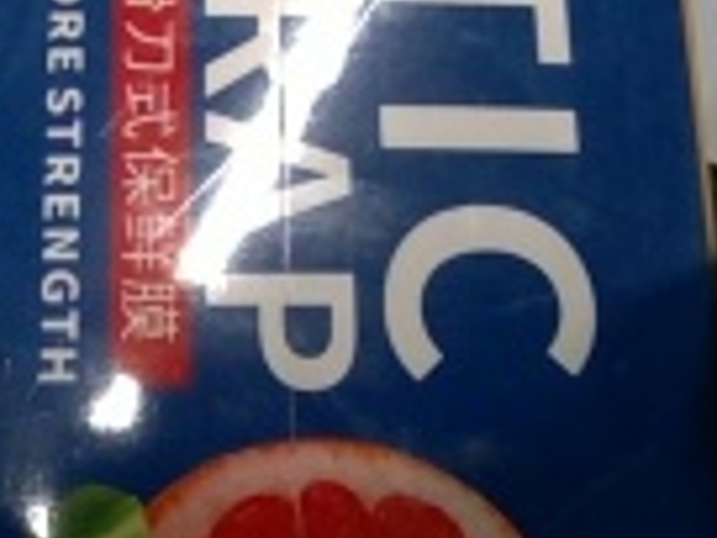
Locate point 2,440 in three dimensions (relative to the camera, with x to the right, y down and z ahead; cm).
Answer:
(-2.5, 1.2, 7.9)

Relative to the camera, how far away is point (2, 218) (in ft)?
0.268

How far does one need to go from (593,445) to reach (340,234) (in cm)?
2.4

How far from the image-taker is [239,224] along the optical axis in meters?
0.084

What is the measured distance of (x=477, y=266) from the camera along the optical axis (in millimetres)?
87

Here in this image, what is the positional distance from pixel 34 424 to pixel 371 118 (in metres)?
0.034

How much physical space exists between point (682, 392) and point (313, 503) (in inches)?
1.12

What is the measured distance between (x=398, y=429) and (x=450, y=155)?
0.021 metres

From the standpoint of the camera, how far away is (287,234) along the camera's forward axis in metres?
0.085

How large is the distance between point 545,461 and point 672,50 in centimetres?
3.4

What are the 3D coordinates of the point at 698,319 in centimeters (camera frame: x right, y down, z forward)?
(2.5, 0.4, 8.9)

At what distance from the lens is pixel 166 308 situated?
8.2 cm

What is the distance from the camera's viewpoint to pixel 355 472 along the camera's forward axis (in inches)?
3.23

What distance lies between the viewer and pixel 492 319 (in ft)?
0.283

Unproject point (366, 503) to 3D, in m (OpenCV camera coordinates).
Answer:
(0.000, 0.016, 0.082)

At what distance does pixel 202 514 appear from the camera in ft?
0.261

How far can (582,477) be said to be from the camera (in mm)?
85

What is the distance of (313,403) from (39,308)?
2.1 cm
